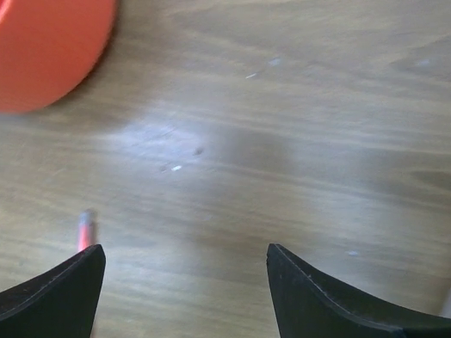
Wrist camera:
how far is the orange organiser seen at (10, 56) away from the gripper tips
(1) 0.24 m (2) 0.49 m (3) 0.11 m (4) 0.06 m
3

